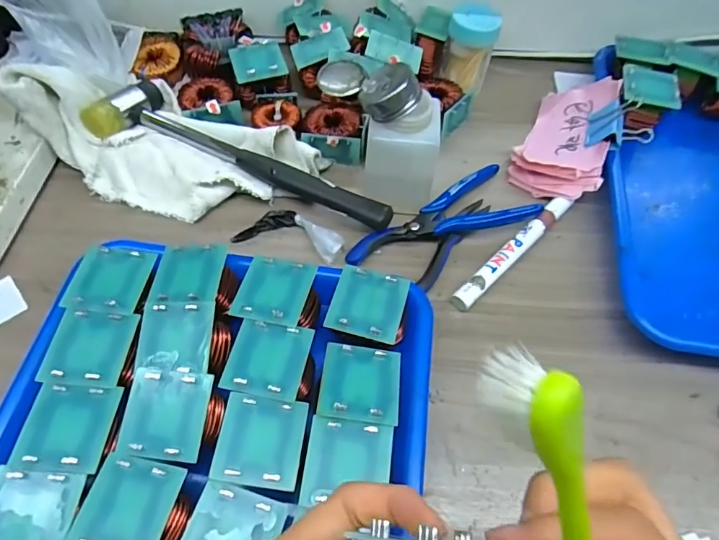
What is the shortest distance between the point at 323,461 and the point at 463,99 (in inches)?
13.32

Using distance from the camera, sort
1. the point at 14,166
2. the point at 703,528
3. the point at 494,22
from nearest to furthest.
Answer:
the point at 703,528, the point at 14,166, the point at 494,22

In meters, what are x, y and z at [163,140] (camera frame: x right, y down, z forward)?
(-0.165, -0.109, 0.413)

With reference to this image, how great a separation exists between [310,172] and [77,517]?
0.925ft

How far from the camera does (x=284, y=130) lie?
404 mm

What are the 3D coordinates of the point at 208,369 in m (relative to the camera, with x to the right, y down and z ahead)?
(-0.087, 0.058, 0.284)

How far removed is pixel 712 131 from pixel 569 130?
170mm

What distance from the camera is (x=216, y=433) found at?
0.266 meters

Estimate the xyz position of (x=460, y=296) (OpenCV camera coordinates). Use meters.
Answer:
(0.073, 0.019, 0.354)

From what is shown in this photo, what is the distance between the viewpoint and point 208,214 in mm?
397

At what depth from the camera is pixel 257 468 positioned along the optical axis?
0.840 feet

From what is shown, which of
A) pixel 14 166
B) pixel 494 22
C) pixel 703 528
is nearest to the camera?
pixel 703 528

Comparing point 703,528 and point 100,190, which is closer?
point 703,528

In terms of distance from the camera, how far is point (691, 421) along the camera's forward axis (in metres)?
0.327

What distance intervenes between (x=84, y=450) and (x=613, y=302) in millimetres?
358

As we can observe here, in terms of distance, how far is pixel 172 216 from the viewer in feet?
1.302

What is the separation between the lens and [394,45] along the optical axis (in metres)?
0.442

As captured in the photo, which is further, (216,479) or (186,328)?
(186,328)

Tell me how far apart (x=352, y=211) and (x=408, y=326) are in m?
0.106

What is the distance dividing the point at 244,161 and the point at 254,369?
19.0 centimetres

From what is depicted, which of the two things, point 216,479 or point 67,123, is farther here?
point 67,123

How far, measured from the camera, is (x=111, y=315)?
298mm

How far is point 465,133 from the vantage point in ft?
1.544
